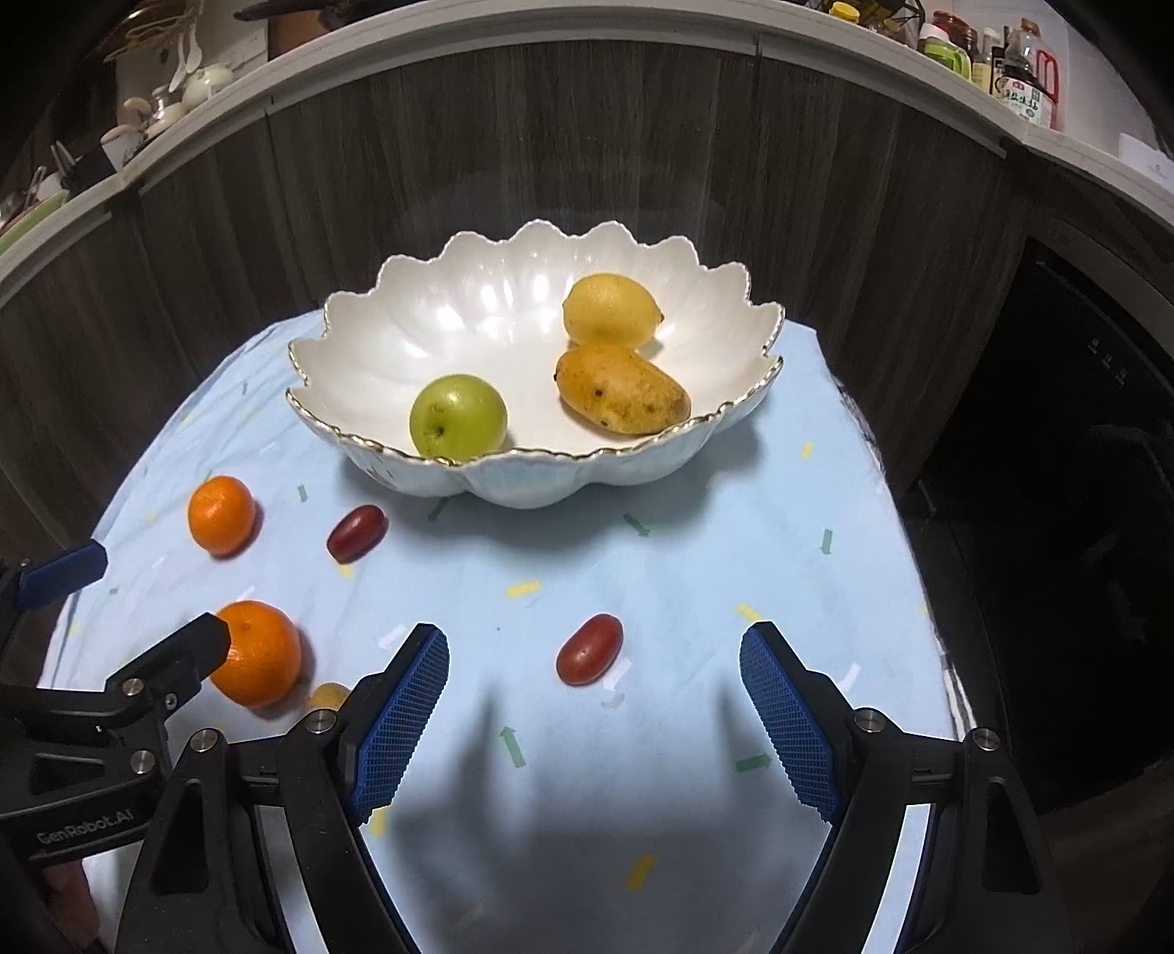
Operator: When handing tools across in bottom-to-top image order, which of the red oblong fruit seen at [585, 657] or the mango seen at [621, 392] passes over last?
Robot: The mango.
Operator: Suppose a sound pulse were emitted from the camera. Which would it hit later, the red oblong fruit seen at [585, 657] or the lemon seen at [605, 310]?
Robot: The lemon.
